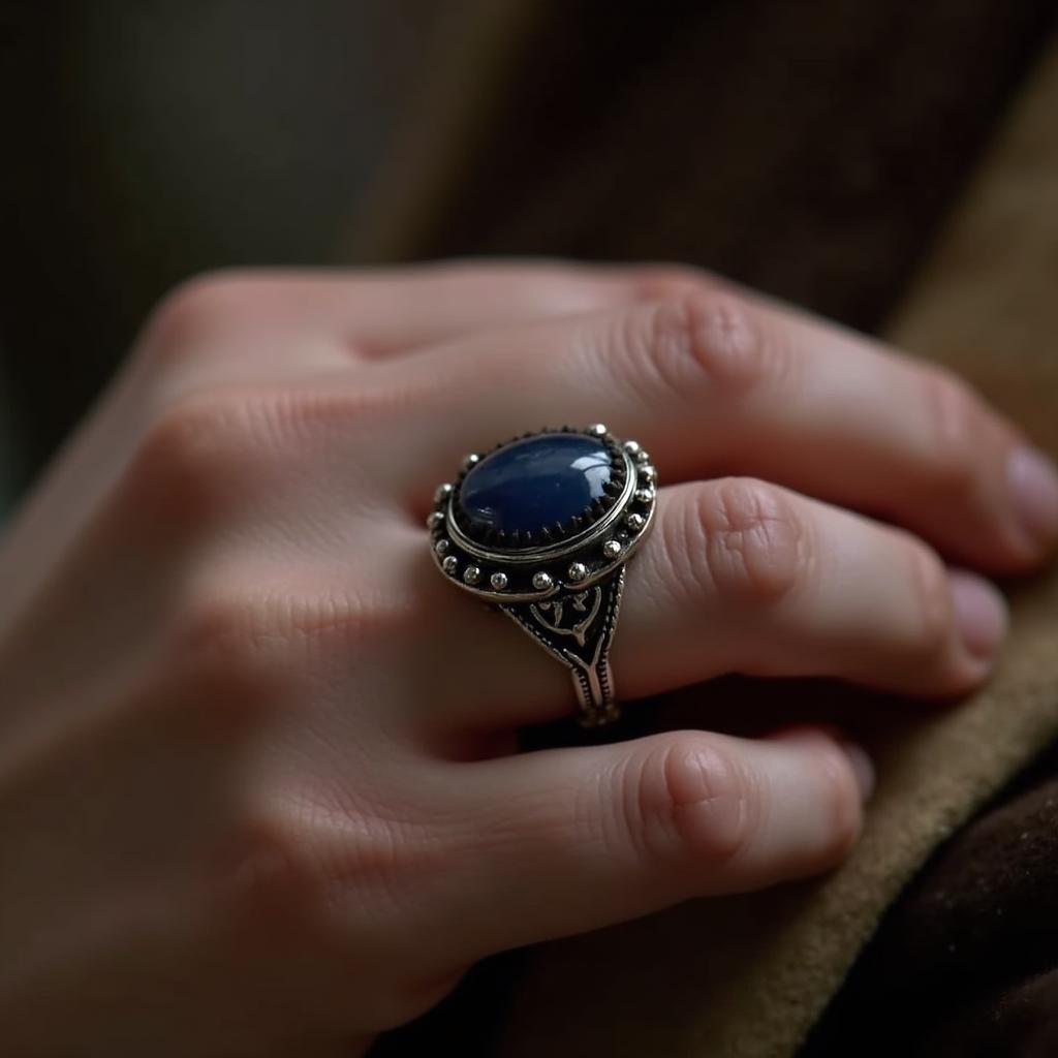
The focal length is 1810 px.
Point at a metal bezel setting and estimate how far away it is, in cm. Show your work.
Location: (552, 554)
Endpoints: (441, 570), (655, 498)
Size in the image = √((655 - 441)² + (570 - 498)²) = 226 px
Real size ≈ 1.9 cm
Depth = focal length · real size / size in the image = 1810 · 1.9 / 226 = 15.2 cm
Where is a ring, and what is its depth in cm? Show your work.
Location: (552, 541)
Endpoints: (526, 434), (593, 725)
Size in the image = √((593 - 526)² + (725 - 434)²) = 299 px
Real size ≈ 2.5 cm
Depth = focal length · real size / size in the image = 1810 · 2.5 / 299 = 15.1 cm
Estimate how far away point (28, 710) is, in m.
0.174
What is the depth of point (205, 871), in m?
0.153
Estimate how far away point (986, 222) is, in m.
0.197
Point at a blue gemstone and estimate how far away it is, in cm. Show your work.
Location: (535, 483)
Endpoints: (460, 507), (609, 459)
Size in the image = √((609 - 460)² + (507 - 459)²) = 157 px
Real size ≈ 1.3 cm
Depth = focal length · real size / size in the image = 1810 · 1.3 / 157 = 15.0 cm
